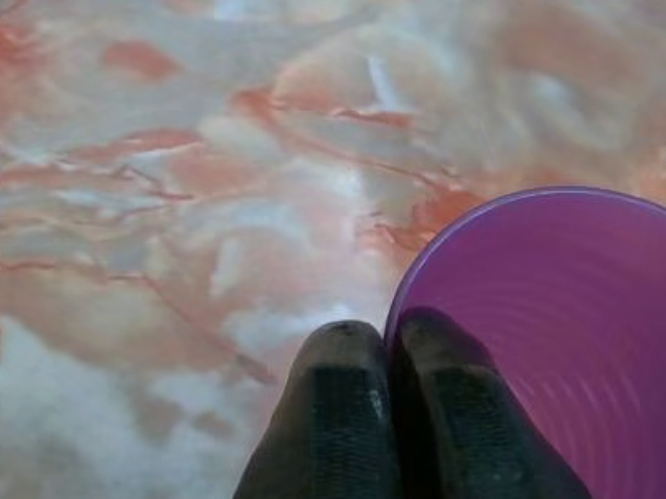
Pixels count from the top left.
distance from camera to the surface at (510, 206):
114 millimeters.
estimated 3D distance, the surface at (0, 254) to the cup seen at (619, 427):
167 millimeters.
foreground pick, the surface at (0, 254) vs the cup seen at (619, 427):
The cup seen at (619, 427).
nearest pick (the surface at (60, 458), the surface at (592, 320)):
The surface at (592, 320).
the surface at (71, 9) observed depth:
257 millimeters.
